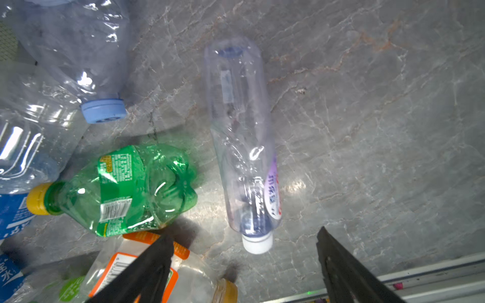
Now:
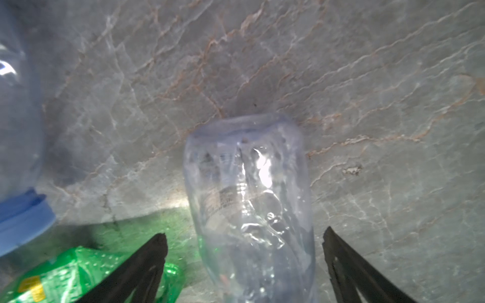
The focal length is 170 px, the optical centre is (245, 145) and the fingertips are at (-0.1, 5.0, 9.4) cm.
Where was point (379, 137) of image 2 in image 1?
[313, 69]
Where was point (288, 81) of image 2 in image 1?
[259, 37]
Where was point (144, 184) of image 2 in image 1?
[176, 104]
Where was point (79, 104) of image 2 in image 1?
[145, 54]
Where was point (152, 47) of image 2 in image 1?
[187, 21]
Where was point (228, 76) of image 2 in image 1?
[226, 35]
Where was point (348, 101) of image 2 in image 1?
[293, 47]
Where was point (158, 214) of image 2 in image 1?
[183, 126]
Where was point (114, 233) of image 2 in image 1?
[153, 142]
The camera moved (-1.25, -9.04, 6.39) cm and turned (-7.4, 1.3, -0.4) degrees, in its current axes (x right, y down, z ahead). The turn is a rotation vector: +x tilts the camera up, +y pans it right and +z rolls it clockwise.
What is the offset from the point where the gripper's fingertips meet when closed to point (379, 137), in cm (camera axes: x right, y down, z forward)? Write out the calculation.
Match in image 1: (313, 69)
Lens distortion: small
With the camera's turn undone = (313, 69) rotated by (7.4, -1.3, 0.4) degrees = (314, 42)
Shift in y = 42 - 137 = -95 px
Pixels from centre = 42 - 145 = -103 px
Depth = (focal length * move down - pixels from centre * move ahead) / shift = (170 * (-9.04) - (-103) * 6.39) / (-95) = (-1536.8 - (-658.17)) / (-95) = -878.63 / (-95) = 9.2 cm
Right of the camera = (x - centre x) * depth / focal length = (379 - 245) * 9.2 / 170 = 7.3 cm
Down from the camera = (y - centre y) * depth / focal length = (137 - 145) * 9.2 / 170 = -0.4 cm
From the fingertips = (right, down, depth) - fingertips = (7.3, -0.4, 9.2) - (-0.1, 5.0, 9.4) = (7.4, -5.4, -0.2) cm
Is that point where the fingertips would close? no
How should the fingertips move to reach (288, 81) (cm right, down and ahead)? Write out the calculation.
Match in image 1: (259, 37)
Lens distortion: small, but non-square pixels can throw off triangulation
Depth ~ 9.2 cm
Right of the camera ~ 2.3 cm
Down from the camera ~ -3.3 cm
From the fingertips = (right, down, depth) - fingertips = (2.3, -3.3, 9.2) - (-0.1, 5.0, 9.4) = (2.4, -8.3, -0.2) cm
Is that point where the fingertips would close? no
